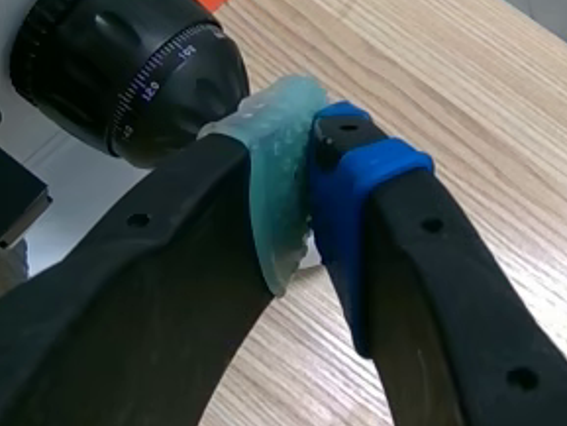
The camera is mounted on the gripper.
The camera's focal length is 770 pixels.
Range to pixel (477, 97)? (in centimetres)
About 38.8 cm from the camera.
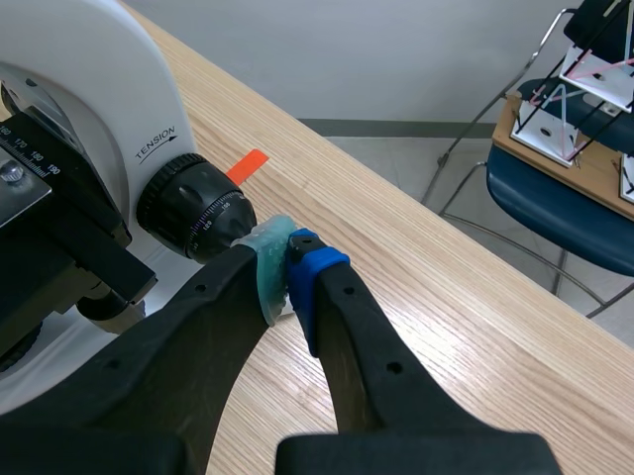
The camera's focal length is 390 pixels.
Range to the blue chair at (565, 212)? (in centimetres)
About 89.7 cm from the camera.
